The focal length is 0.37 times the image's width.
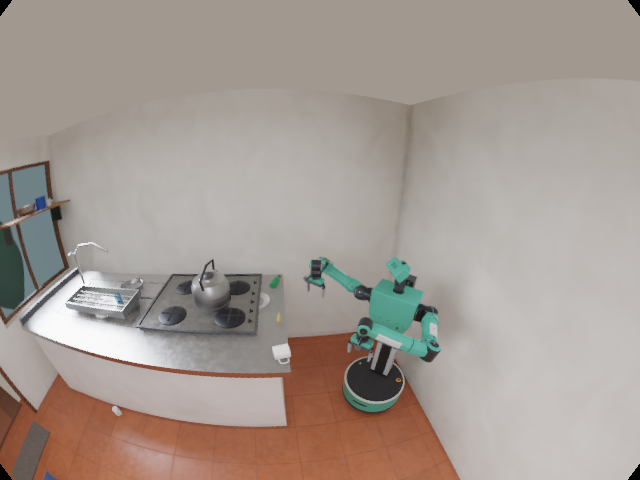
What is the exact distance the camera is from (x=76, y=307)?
3.994ft

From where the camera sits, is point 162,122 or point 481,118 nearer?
point 481,118

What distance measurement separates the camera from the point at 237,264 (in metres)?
2.28

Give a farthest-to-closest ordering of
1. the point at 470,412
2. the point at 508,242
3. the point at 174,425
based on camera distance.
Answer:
the point at 174,425
the point at 470,412
the point at 508,242

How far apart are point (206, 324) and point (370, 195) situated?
6.065 ft

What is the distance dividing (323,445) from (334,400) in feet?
1.66

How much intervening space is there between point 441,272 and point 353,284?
0.75 metres

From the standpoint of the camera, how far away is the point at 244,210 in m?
2.10

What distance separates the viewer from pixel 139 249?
202.1 cm

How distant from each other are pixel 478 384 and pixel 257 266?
2215 mm

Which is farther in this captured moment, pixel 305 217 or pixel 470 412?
pixel 305 217

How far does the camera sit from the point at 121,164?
5.516ft

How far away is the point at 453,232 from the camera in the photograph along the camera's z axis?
5.154 ft

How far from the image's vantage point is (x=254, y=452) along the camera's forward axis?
4.308 feet

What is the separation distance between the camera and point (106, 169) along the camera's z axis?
165.0 centimetres

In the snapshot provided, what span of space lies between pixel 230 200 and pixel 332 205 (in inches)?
37.94

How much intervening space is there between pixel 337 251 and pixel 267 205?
2.779 feet

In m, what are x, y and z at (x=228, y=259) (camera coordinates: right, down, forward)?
(-0.922, 0.196, 2.243)

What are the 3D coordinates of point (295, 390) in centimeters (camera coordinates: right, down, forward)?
(-24.3, 149.3, 199.7)

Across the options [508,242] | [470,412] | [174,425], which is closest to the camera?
[508,242]

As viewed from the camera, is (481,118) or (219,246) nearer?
(481,118)

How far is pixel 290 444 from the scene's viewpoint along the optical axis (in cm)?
143.0

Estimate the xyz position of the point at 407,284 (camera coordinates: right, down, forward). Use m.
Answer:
(0.615, 0.313, 1.556)
